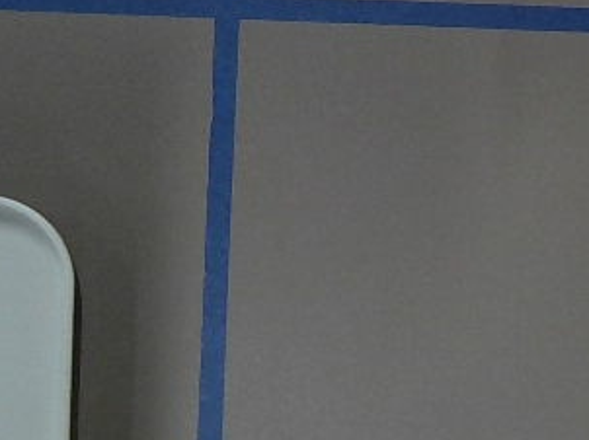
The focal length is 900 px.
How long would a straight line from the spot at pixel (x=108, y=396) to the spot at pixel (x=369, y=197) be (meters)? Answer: About 0.135 meters
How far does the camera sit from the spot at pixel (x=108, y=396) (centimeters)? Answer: About 37.6 centimeters
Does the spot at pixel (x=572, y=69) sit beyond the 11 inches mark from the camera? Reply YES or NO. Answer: YES
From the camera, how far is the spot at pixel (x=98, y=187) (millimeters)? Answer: About 372 millimeters
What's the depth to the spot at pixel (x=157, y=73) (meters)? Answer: About 0.369 meters
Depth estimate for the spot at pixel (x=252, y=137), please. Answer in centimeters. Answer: About 37.0 centimeters
